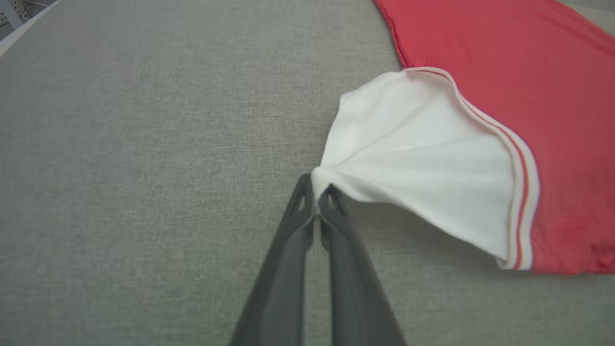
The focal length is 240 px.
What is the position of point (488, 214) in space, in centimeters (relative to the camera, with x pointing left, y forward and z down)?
(-11.5, 14.5, 3.1)

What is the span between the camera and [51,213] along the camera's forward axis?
13.0 cm

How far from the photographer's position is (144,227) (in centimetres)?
13.2

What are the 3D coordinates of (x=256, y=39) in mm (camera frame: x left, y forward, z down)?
(45, 212, -115)

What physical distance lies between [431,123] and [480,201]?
0.199ft

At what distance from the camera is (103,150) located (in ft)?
0.494

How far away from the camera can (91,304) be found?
0.115 metres

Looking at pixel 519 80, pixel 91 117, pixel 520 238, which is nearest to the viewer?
pixel 520 238

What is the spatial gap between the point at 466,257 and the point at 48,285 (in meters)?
0.236

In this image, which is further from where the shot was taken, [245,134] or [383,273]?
[245,134]

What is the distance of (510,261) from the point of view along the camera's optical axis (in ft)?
0.442

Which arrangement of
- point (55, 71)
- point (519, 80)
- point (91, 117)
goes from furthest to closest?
point (519, 80)
point (55, 71)
point (91, 117)

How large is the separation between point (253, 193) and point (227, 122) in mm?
58

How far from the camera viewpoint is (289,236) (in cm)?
7.3

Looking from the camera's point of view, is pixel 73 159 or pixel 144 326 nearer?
pixel 144 326

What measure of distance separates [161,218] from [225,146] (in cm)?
5.8

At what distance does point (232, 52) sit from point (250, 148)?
0.100 metres

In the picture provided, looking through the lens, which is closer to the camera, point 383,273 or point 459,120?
point 383,273

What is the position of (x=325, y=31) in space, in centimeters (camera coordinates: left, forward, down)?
(-1.8, 22.4, -13.0)

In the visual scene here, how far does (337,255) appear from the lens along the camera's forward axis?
2.67 inches

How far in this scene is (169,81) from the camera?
0.595 ft

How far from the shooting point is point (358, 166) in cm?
13.4

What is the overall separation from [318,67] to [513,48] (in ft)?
0.708
